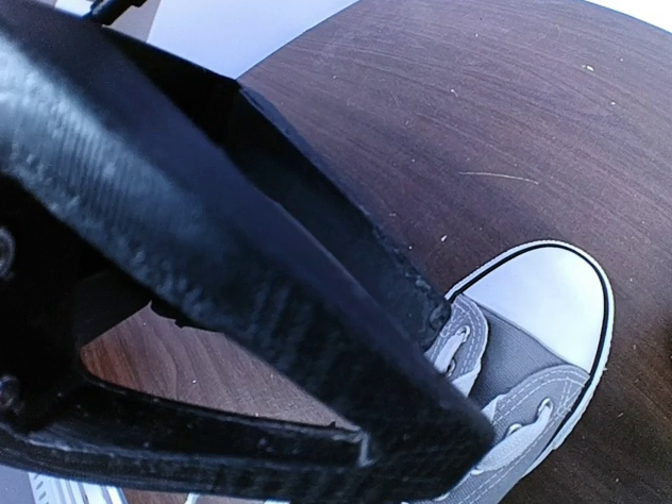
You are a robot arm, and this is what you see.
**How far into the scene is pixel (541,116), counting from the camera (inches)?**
approx. 9.3 inches

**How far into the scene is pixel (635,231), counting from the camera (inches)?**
approx. 6.7 inches

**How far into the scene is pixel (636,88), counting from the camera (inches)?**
approx. 8.6 inches

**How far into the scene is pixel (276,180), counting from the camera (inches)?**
approx. 3.2 inches

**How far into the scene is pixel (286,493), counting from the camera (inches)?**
approx. 1.6 inches

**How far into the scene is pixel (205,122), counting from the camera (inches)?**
approx. 3.2 inches

